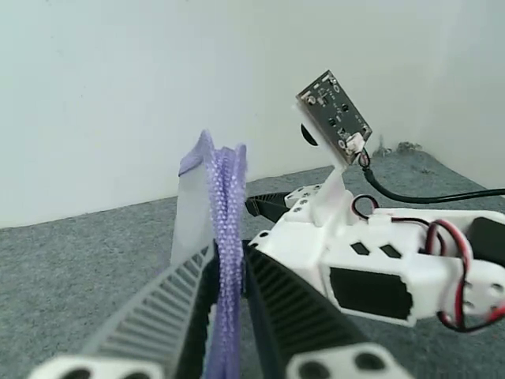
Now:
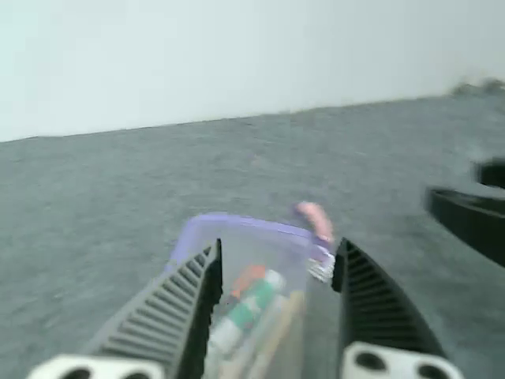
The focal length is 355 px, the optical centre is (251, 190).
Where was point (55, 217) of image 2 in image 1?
[26, 302]
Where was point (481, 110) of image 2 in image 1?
[397, 169]
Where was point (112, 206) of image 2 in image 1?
[80, 286]
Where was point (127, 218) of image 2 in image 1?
[95, 295]
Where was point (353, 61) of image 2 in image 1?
[286, 139]
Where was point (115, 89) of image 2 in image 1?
[79, 180]
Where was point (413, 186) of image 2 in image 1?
hidden
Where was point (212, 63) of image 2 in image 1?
[166, 150]
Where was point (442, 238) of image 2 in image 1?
hidden
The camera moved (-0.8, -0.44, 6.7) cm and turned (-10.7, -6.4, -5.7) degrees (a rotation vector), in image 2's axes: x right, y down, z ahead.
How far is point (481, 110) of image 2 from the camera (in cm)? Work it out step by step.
In image 1: (397, 169)
Lens distortion: small
Without the rotation = (397, 169) rotated by (10.7, 6.4, 5.7) degrees = (455, 116)
Disparity in x = 455 - 481 = -26 px
Pixels from centre = 455 - 251 = 204 px
Depth = (focal length · move right - pixels from centre · move ahead) / disparity = (355 · (-0.8) - 204 · 6.7) / (-26) = (-284 - 1366.8) / (-26) = -1650.8 / (-26) = 63.5 cm
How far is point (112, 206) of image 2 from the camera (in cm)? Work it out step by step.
In image 1: (80, 286)
Lens distortion: small
Without the rotation = (80, 286) rotated by (10.7, 6.4, 5.7) degrees = (126, 201)
Disparity in x = 126 - 112 = 14 px
Pixels from centre = 126 - 251 = -125 px
Depth = (focal length · move right - pixels from centre · move ahead) / disparity = (355 · (-0.8) - (-125) · 6.7) / 14 = (-284 - (-837.5)) / 14 = 553.5 / 14 = 39.5 cm
